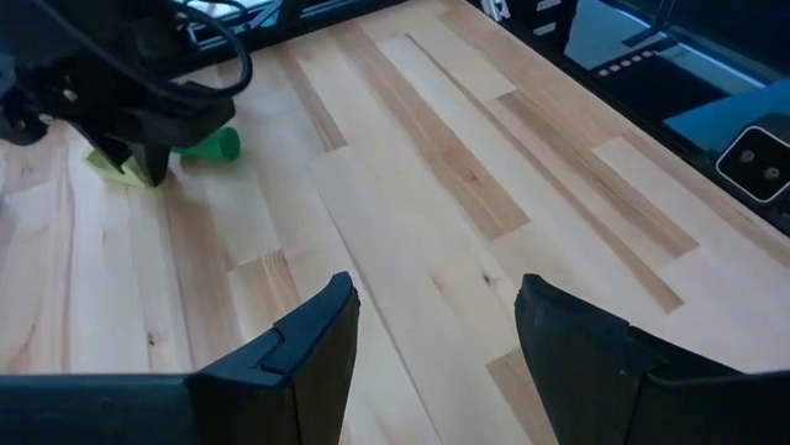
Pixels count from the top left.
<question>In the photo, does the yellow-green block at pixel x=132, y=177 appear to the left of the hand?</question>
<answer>yes</answer>
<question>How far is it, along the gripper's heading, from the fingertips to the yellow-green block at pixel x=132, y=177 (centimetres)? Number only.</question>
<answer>24.3</answer>
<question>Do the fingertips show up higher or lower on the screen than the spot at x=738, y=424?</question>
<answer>higher</answer>
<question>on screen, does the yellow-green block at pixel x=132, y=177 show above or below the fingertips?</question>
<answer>above</answer>
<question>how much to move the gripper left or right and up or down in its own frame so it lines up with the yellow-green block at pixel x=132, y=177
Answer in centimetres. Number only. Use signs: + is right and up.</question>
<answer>[-24.4, -2.2]</answer>
